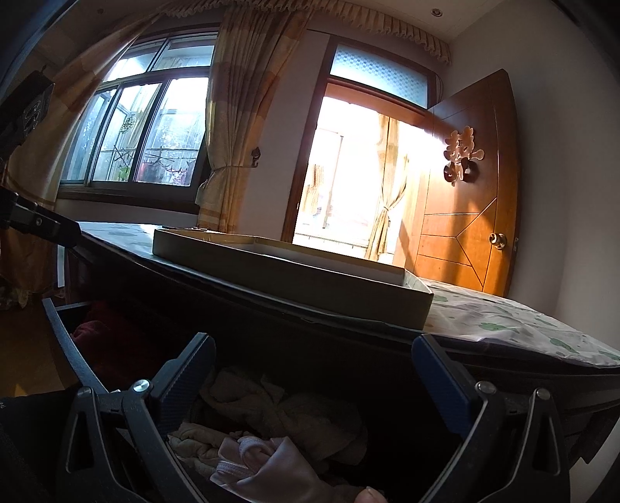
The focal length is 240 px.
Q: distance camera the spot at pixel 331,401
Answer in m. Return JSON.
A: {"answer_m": 0.143}
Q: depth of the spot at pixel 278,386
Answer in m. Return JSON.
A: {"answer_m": 0.149}
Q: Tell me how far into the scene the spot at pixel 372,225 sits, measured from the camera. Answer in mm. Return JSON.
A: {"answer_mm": 2796}
